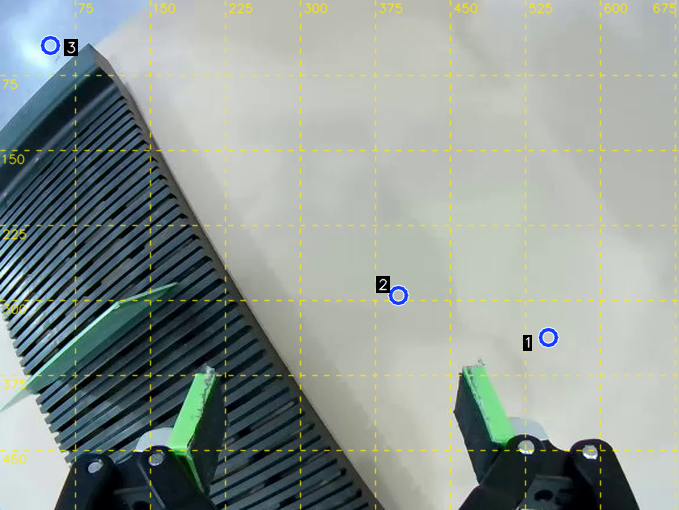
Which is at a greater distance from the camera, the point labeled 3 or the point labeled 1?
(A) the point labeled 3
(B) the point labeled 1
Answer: (A)
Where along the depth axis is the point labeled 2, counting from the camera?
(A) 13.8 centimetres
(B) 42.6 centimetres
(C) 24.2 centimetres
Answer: (C)
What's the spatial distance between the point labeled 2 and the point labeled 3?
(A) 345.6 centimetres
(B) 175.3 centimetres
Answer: (B)
